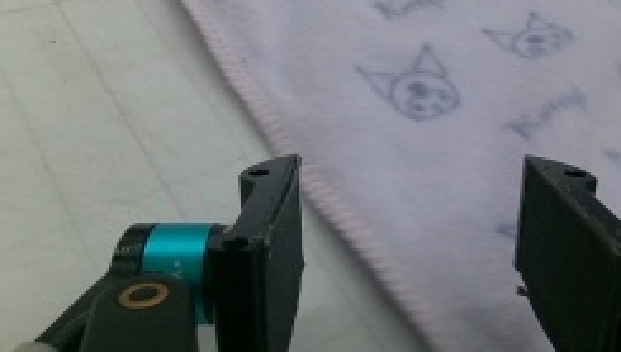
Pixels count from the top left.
Question: For this image, determine the depth of pixel (x=406, y=77).
a) 6 inches
b) 3 inches
c) 4 inches
Answer: a

Question: Please compare pixel (x=163, y=246) and pixel (x=234, y=115) and say which is nearer to the camera.
a) pixel (x=163, y=246)
b) pixel (x=234, y=115)
Answer: a

Question: How much farther away does pixel (x=541, y=97) sit than pixel (x=262, y=307), in inches? Roughly is fine.
Answer: 4 inches

Question: Looking at this photo, what's the depth of pixel (x=219, y=241), in inches? Roughly is fine.
Answer: 3 inches

Question: How far into the scene is pixel (x=59, y=211), counting from the camera?
a) 9 inches
b) 3 inches
c) 5 inches
Answer: c

